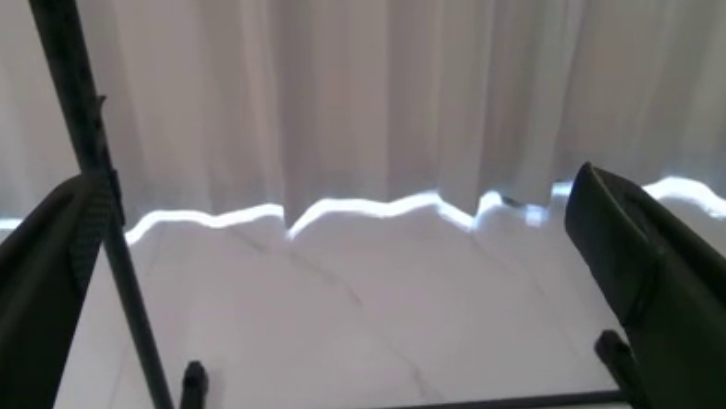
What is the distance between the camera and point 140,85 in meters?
1.253

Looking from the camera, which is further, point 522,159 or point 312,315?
point 522,159

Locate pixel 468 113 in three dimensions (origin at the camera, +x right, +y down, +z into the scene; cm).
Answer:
(22.7, -19.8, 133.1)

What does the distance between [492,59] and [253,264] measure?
667 millimetres

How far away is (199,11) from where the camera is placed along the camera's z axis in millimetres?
1174

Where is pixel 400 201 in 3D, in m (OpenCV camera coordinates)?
(0.088, -0.006, 1.464)

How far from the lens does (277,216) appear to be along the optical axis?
142.7cm

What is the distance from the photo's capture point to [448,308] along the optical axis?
118.5 cm

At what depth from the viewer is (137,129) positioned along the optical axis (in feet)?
4.291

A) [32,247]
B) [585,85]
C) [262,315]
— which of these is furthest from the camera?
[585,85]

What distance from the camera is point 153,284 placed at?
122.0cm

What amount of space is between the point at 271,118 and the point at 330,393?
59.7 centimetres

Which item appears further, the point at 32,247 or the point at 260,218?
the point at 260,218

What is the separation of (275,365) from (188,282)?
0.304m

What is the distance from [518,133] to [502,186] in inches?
5.63

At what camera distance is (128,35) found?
1.192m

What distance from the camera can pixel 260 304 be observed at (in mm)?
1186

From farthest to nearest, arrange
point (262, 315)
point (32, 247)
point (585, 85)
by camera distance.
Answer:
point (585, 85)
point (262, 315)
point (32, 247)

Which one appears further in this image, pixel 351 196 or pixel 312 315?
pixel 351 196

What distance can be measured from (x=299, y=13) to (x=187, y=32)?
23.5cm

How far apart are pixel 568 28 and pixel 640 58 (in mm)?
202

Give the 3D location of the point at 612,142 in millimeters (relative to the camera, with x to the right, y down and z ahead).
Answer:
(572, -143, 1448)

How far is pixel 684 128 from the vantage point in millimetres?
1451
